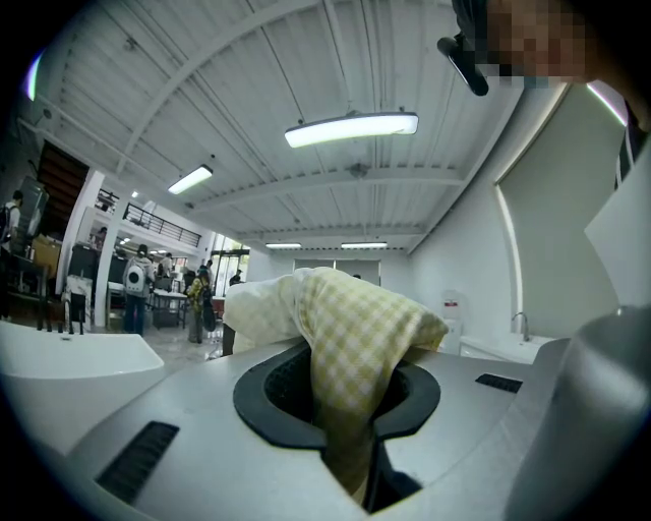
For this image, determine the depth of the spot at (410,167). Tell me briefly. -> 5.7 feet, roughly.
What's the distance from my viewpoint to the spot at (265,179)? Tell me briefly. -> 7.2 feet, roughly.
Give me the depth of the spot at (316,228). Tell me briefly. -> I'd say 12.9 feet.
what depth is the spot at (410,223) at
Tell me briefly. -> Close to 10.8 feet.
